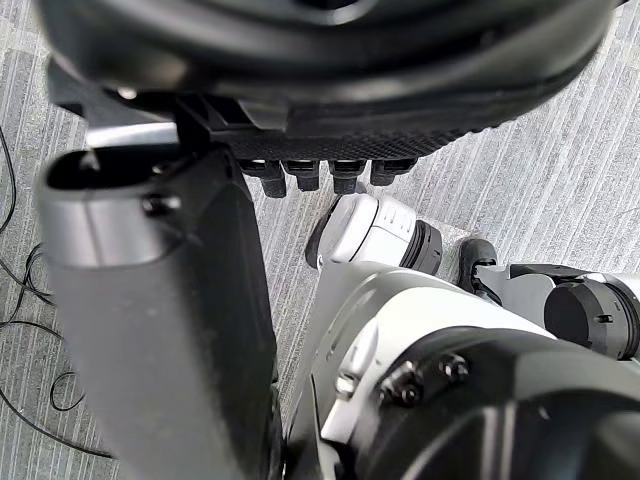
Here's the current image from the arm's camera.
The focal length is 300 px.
(1) Which would the camera see as farther away: the grey floor at <561, 190> or the point at <90, 229>?
Solution: the grey floor at <561, 190>
(2) From the camera's viewpoint, is the point at <490, 166> closer in than the point at <326, 450>? Return a boolean.
Solution: false
(3) Estimate the camera's range to the point at <93, 206>.
Solution: 4.1 cm
(4) The point at <302, 307> — depth?
Solution: 68.6 cm
